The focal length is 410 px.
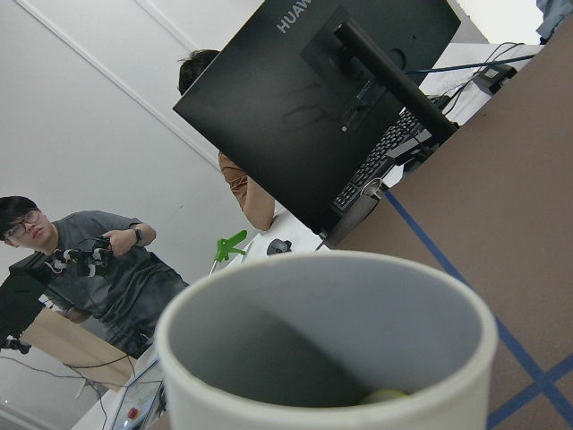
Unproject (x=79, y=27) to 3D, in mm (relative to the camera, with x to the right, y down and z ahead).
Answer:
(-1131, -1012, 2241)

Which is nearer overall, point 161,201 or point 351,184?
point 351,184

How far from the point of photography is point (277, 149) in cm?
71.0

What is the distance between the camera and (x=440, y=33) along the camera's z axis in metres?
0.83

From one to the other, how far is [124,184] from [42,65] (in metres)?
0.78

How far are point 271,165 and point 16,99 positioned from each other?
227.7 cm

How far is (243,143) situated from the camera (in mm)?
689

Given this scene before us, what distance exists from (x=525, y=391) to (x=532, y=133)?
0.32 metres

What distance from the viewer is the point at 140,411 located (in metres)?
1.14

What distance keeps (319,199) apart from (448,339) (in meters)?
0.63

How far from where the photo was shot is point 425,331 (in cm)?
13.1

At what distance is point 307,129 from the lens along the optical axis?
28.52 inches

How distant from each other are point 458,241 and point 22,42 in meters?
2.58

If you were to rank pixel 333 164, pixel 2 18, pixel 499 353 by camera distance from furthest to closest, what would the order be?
pixel 2 18
pixel 333 164
pixel 499 353

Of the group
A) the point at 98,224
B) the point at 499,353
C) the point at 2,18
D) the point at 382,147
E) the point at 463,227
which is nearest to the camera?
the point at 499,353

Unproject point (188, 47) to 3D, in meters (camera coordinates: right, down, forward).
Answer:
(-0.558, -0.932, 2.329)

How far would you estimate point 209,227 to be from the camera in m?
2.72

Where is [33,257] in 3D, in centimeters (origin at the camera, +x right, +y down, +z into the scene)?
(-86.1, 14.9, 140.1)

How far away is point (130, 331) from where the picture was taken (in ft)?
5.94

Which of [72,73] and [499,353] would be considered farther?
[72,73]

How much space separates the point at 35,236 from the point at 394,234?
1780mm

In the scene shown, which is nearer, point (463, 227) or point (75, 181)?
point (463, 227)

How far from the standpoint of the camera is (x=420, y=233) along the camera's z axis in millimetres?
550
